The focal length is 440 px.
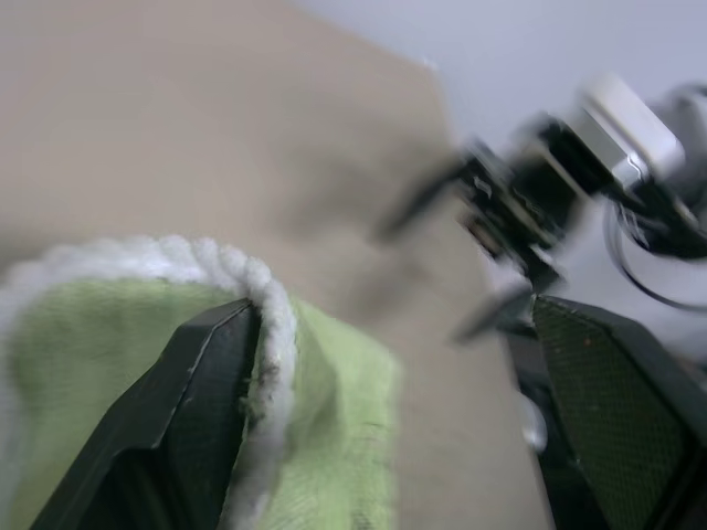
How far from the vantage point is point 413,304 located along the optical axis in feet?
0.982

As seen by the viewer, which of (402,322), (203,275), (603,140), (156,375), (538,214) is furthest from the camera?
(402,322)

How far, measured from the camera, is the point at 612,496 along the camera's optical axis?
2.87 inches

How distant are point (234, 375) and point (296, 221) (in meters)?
0.213

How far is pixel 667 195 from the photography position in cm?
19.3

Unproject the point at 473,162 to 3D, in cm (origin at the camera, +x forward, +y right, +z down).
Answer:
(24.0, 6.6, -5.8)

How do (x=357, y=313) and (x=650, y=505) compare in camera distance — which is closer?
(x=650, y=505)

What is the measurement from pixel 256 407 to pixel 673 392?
0.231 feet

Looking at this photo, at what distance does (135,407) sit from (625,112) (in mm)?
202

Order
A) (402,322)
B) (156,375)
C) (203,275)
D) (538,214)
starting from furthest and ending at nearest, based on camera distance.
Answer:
1. (402,322)
2. (538,214)
3. (203,275)
4. (156,375)

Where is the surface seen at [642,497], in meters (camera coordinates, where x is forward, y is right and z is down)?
(0.066, 0.044, 0.036)

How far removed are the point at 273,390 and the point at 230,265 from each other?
0.032 metres

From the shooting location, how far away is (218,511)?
7.2 centimetres

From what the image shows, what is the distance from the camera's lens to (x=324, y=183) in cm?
32.3

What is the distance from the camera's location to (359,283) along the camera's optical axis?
11.22 inches

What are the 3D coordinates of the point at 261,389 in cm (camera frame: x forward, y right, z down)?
(8.8, -1.9, 2.5)

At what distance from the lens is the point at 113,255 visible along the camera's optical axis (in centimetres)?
8.5

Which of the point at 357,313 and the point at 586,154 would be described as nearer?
the point at 586,154

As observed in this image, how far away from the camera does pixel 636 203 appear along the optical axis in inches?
7.89

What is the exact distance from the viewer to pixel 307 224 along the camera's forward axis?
0.291m

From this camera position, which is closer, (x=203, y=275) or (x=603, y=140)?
(x=203, y=275)

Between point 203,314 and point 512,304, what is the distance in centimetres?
17.1

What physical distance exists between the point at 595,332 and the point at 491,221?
18.0cm
